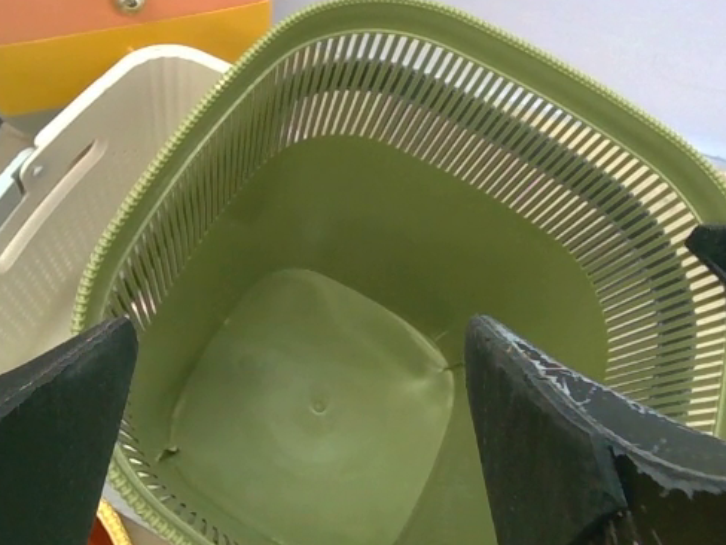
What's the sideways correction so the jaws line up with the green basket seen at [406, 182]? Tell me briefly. Roughly 0.053 m to the right for the green basket.
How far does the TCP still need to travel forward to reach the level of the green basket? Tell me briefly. 0.205 m more.
